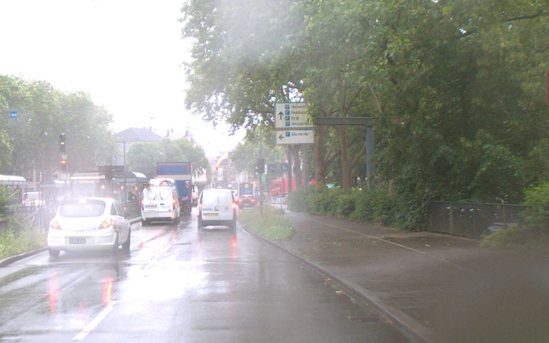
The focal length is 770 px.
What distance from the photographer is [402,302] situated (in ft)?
35.0

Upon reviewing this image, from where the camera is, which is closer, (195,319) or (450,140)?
(195,319)

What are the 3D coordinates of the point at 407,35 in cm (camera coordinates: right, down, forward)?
(378, -368, 2212)

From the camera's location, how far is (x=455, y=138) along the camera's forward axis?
25.9 meters

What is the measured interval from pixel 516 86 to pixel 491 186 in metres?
4.54

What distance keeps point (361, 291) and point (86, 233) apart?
8502mm

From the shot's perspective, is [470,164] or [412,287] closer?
[412,287]

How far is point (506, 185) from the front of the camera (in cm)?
2391

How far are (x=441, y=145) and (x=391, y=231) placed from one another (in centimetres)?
407

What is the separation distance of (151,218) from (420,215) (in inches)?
735

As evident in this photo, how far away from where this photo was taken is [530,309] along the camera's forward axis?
9515 millimetres

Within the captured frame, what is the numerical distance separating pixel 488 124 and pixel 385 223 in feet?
22.4

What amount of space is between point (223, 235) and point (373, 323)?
2468 centimetres

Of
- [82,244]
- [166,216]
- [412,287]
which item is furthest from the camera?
[166,216]

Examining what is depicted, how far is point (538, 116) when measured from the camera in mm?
23659

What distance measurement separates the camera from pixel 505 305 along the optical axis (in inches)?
396

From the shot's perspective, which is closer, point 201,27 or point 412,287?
point 412,287

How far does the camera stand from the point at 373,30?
84.1 ft

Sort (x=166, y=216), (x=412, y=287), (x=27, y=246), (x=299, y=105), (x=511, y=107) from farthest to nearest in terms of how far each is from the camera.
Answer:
(x=166, y=216)
(x=299, y=105)
(x=511, y=107)
(x=27, y=246)
(x=412, y=287)

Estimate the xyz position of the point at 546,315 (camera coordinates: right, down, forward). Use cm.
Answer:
(318, 161, 909)

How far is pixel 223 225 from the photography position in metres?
34.2

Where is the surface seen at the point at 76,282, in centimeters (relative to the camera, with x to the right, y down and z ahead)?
(-475, 253, 1813)

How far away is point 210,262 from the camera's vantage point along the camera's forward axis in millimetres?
33993
